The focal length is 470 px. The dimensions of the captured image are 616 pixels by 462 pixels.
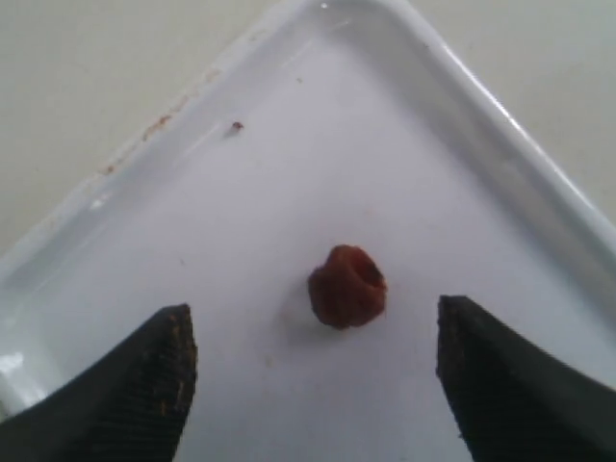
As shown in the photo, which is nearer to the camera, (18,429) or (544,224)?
(18,429)

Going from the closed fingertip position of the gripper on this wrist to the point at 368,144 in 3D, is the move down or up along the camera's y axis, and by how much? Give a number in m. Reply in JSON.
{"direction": "up", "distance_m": 0.055}

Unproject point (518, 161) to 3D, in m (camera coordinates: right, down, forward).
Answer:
(0.070, -0.016, 0.159)

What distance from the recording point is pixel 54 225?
0.17 meters

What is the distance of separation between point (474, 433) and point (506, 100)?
0.11m

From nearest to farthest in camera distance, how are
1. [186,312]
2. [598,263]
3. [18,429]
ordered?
[18,429], [186,312], [598,263]

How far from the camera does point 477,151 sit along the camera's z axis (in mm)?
163

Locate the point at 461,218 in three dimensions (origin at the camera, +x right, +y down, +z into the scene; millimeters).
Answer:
(53, 3, 164)

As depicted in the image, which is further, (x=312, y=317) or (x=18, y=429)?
(x=312, y=317)

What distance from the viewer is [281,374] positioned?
0.548 ft

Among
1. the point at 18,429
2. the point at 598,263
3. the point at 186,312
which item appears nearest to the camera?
the point at 18,429

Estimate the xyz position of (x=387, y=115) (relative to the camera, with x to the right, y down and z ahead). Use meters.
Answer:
(0.028, -0.033, 0.167)

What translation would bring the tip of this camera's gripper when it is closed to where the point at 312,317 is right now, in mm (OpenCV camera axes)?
(0, 6, 47)

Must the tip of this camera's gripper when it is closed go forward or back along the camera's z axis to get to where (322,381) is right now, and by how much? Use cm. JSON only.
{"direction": "forward", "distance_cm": 4.6}

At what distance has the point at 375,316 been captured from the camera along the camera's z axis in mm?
151

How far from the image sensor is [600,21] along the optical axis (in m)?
0.16

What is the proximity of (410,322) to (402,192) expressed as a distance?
45 mm

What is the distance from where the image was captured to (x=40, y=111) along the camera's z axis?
0.578 ft

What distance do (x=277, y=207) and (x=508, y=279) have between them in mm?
83

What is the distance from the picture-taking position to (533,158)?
0.16 meters

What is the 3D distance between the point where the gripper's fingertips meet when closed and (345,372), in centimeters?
5.3

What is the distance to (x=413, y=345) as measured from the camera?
16.4cm

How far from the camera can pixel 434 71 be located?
0.532ft

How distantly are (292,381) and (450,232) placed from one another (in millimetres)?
76

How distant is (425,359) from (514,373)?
0.285 ft

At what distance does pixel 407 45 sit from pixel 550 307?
0.331 ft

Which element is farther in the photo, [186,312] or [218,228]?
[218,228]
